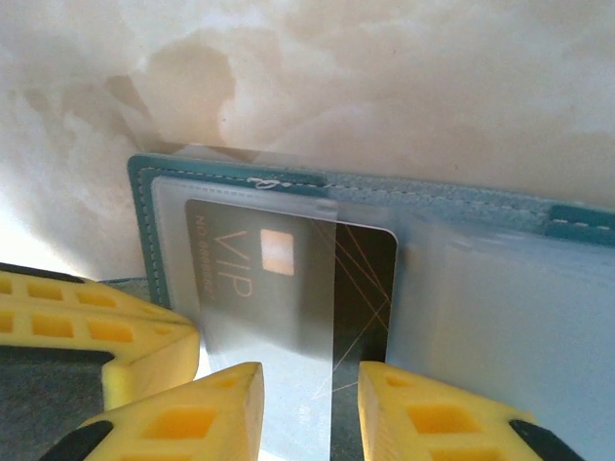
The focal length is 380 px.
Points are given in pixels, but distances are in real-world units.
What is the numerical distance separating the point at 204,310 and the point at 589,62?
0.333 feet

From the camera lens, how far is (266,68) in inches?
3.25

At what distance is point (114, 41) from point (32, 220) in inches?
3.24

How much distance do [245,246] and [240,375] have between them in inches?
1.20

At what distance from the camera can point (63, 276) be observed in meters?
0.109

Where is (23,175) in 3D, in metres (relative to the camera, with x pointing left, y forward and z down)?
(0.098, 0.132, -0.019)

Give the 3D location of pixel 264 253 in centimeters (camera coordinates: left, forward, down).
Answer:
(1.0, 9.3, 0.6)

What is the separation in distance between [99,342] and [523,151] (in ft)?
0.313

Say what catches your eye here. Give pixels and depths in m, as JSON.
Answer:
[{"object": "card holder", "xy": [143, 222], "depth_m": 0.108}]

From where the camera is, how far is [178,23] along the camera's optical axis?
87 mm

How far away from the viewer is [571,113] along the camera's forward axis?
6.4 centimetres

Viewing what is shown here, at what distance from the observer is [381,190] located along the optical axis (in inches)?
3.14

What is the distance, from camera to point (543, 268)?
71 millimetres

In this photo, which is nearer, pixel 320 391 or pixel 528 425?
pixel 528 425

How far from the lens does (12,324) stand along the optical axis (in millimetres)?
79

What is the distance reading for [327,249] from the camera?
8.5cm
